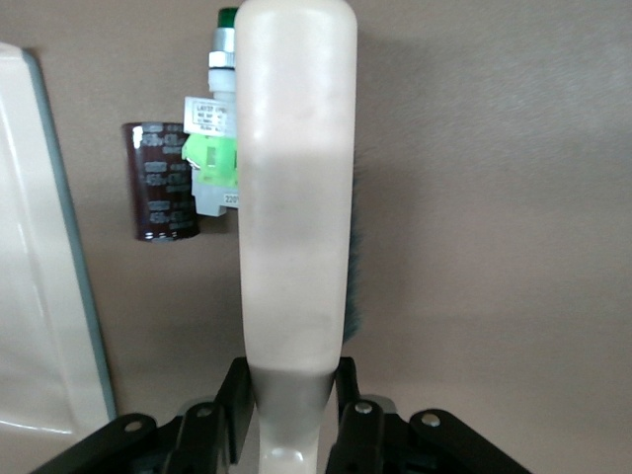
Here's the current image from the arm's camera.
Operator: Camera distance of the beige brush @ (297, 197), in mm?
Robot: Around 118 millimeters.
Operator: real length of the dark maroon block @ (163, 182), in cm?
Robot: Roughly 5.0 centimeters at its longest.
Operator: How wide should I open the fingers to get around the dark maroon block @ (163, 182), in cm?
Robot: It measures about 2.5 centimeters.
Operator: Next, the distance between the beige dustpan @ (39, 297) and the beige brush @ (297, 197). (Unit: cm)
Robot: Around 17.8 centimeters.
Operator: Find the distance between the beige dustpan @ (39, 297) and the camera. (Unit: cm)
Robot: 20.8 centimeters from the camera.
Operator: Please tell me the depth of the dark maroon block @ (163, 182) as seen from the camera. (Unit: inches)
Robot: Estimated at 6.3 inches.
